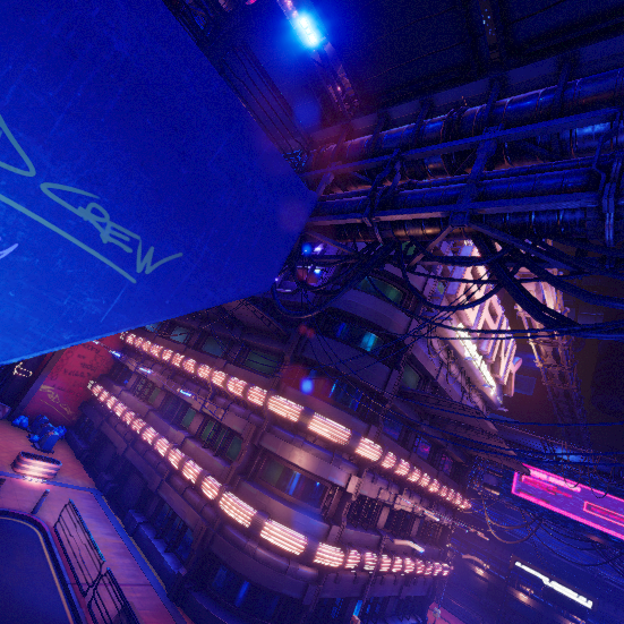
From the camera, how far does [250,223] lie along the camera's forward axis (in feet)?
25.0

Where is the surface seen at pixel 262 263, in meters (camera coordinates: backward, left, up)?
(-7.97, 1.11, 1.08)

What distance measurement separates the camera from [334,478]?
16.6 meters

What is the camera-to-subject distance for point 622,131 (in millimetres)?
7755

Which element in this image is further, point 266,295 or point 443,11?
point 266,295

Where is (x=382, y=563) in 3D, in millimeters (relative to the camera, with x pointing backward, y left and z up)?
(-18638, -3556, -12783)

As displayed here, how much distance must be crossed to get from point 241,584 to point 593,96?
792 inches

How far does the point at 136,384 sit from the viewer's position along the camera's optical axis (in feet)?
91.1

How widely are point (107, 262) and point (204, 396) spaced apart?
1743 centimetres

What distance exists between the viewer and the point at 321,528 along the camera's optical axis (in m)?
16.1

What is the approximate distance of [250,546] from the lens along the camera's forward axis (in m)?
15.5

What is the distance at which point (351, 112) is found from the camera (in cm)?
1268

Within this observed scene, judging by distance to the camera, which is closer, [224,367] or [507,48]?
[507,48]

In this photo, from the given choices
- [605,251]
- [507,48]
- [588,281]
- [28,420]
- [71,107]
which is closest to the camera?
[71,107]

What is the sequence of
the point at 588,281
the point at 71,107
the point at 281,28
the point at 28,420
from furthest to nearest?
the point at 588,281 > the point at 28,420 > the point at 281,28 > the point at 71,107

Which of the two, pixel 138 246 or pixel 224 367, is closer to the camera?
pixel 138 246

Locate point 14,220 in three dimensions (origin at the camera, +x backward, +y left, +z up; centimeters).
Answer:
(-485, 405, 125)

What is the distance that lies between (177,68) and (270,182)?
8.54 ft

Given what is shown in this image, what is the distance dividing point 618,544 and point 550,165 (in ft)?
103

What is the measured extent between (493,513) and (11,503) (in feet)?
177

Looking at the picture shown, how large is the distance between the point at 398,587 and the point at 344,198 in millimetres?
23409

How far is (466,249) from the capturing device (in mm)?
20483

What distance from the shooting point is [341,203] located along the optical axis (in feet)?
36.5
